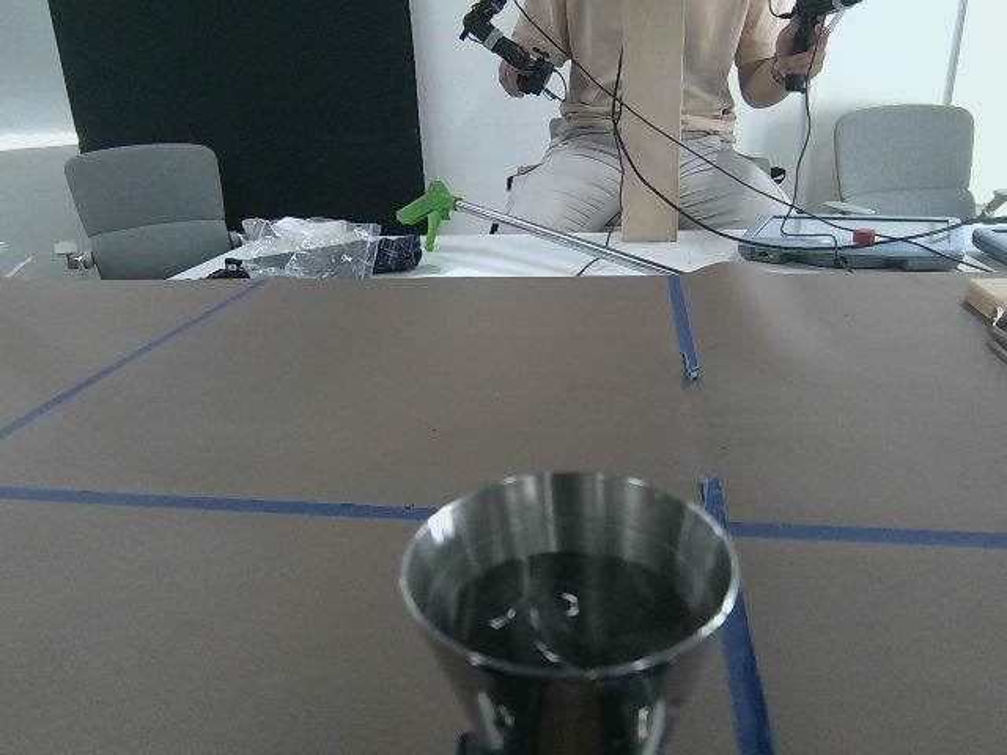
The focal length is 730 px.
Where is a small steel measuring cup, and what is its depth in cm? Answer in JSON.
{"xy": [565, 628], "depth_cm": 12.1}
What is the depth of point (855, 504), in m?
0.319
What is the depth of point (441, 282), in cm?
69.2
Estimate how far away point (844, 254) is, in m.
1.015
